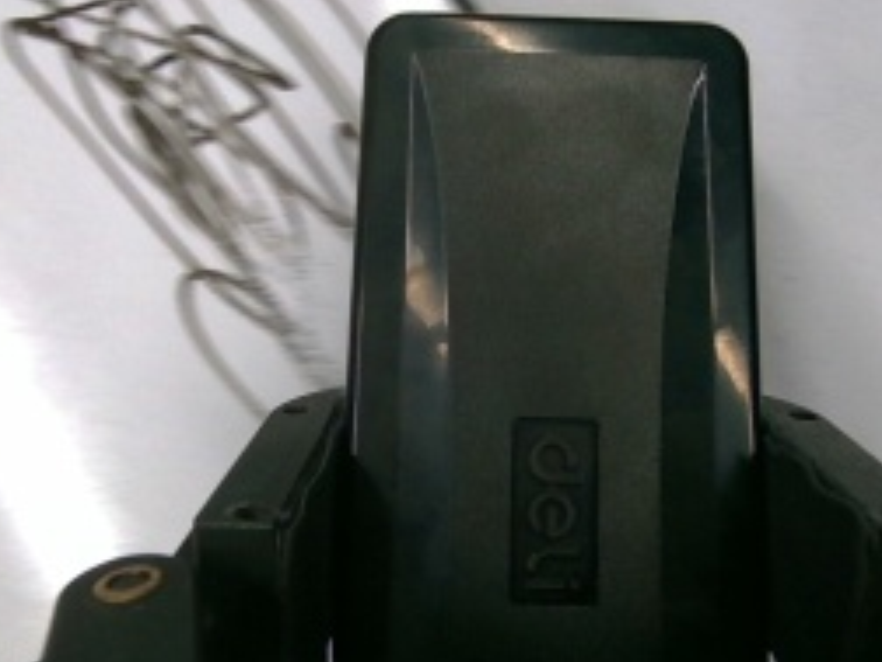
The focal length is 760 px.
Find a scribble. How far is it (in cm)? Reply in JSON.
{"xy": [180, 106], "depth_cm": 12.3}
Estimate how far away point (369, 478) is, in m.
0.08
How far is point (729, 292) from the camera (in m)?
0.08
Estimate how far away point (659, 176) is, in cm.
8.3
